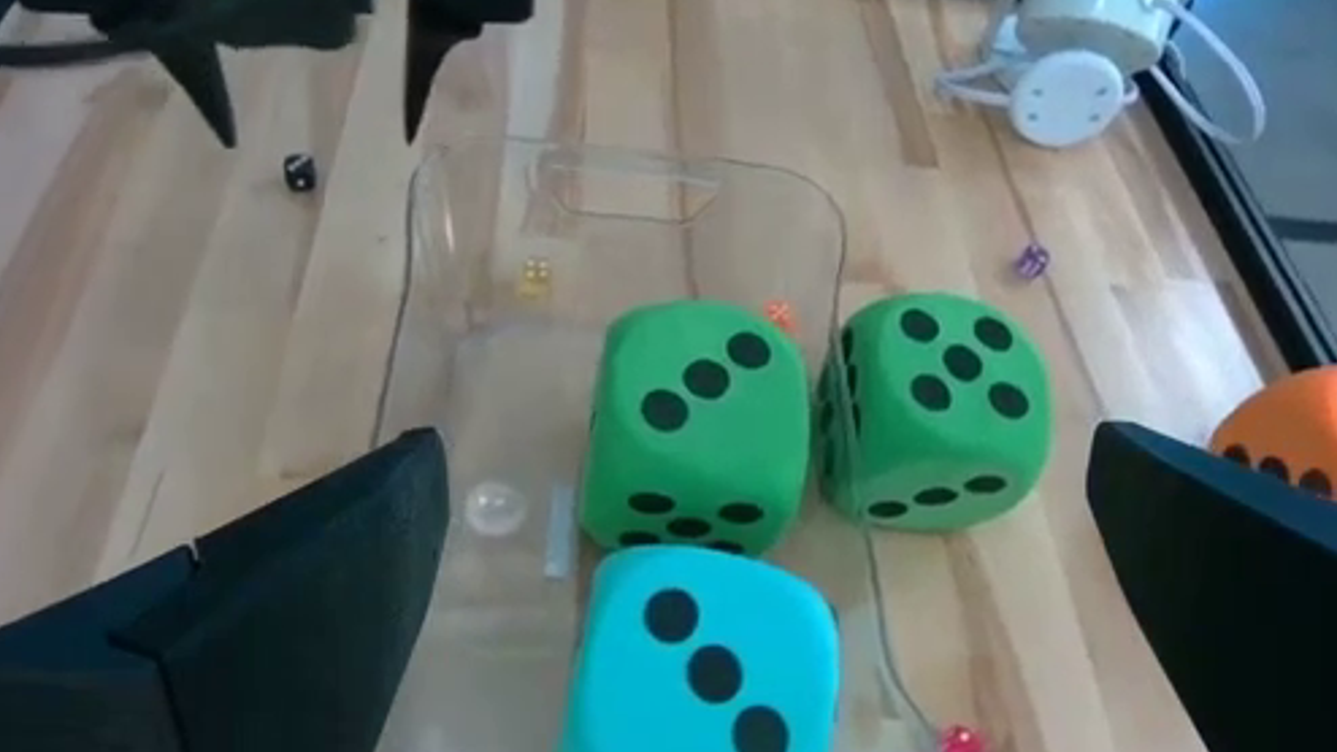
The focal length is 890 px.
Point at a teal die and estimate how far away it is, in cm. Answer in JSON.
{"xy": [705, 685], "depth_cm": 26.0}
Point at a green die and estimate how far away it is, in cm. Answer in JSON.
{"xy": [699, 431], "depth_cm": 31.0}
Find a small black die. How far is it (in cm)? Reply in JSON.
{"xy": [296, 169], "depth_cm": 43.8}
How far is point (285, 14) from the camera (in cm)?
29.7
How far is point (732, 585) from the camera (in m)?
0.279
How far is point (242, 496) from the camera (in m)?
0.349
